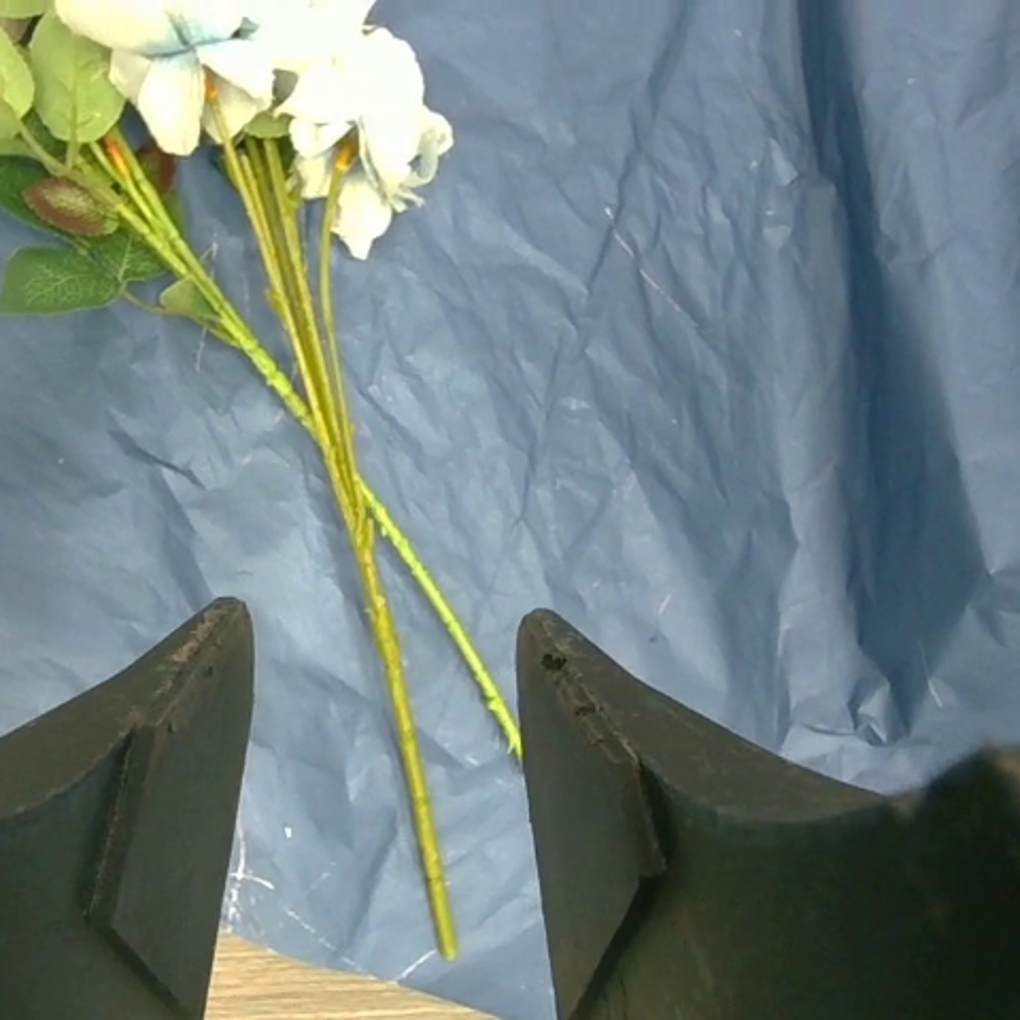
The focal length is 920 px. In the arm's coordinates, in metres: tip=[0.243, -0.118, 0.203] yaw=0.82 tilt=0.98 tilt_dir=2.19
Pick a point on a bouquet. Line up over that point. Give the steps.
Bouquet: at (92, 90)
Where the gripper would land: (237, 604)
Gap right in the picture ≈ -0.053 m
Gap up in the picture ≈ 0.158 m
Picture right, in the arm's axes = (cos(yaw), sin(yaw)) = (cos(0.82), sin(0.82)) = (0.682, 0.731)
Picture up, in the arm's axes = (-sin(yaw), cos(yaw)) = (-0.731, 0.682)
Move = gap right × picture right + gap up × picture up = -0.053 × (0.682, 0.731) + 0.158 × (-0.731, 0.682) = (-0.152, 0.069) m
Target = tip + move = (0.243, -0.118) + (-0.152, 0.069) = (0.091, -0.049) m
Length of the move = √((-0.152)² + 0.069²) = 0.167 m
Lined up before the move (within 0.02 m)? 0.167 ≥ 0.02, so no
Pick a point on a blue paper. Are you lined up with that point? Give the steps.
Blue paper: at (761, 415)
Where the gripper would land: (237, 604)
Gap right in the picture ≈ 0.218 m
Gap up in the picture ≈ 0.079 m
Picture right, in the arm's axes = (cos(yaw), sin(yaw)) = (cos(0.82), sin(0.82)) = (0.682, 0.731)
Picture up, in the arm's axes = (-sin(yaw), cos(yaw)) = (-0.731, 0.682)
Move = gap right × picture right + gap up × picture up = 0.218 × (0.682, 0.731) + 0.079 × (-0.731, 0.682) = (0.091, 0.213) m
Target = tip + move = (0.243, -0.118) + (0.091, 0.213) = (0.334, 0.095) m
Length of the move = √(0.091² + 0.213²) = 0.232 m
Lined up (within 0.02 m)? 0.232 ≥ 0.02, so no
